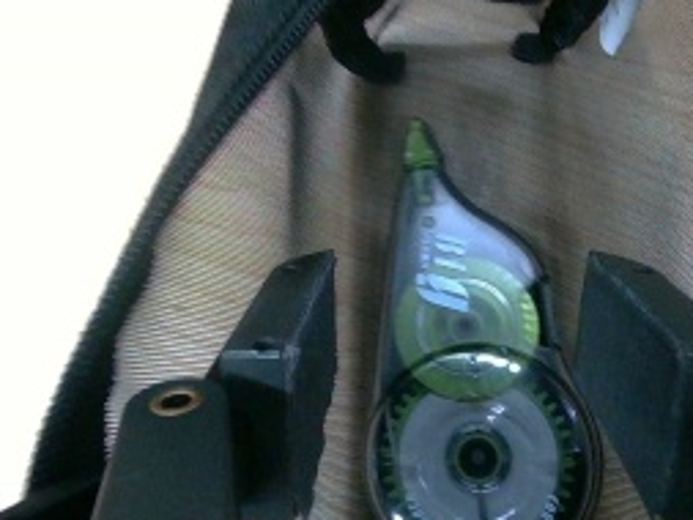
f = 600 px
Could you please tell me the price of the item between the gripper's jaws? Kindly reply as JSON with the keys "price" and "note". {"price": null, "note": "Sorry, the price can't be determined from the photo."}
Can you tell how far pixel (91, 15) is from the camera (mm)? 180 millimetres
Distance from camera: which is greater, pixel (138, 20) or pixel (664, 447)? pixel (138, 20)
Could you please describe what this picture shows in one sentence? A clear and green correction tape dispenser lies on tan fabric with a dark zipper along its edge, between two dark gripper jaws.
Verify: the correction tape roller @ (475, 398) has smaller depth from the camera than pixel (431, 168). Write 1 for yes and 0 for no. 1
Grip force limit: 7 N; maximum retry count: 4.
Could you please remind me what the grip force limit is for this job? The grip force limit is 7 N.
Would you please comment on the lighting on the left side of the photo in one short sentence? The left side has a very bright, overexposed white area.
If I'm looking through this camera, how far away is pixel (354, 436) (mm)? 138 millimetres
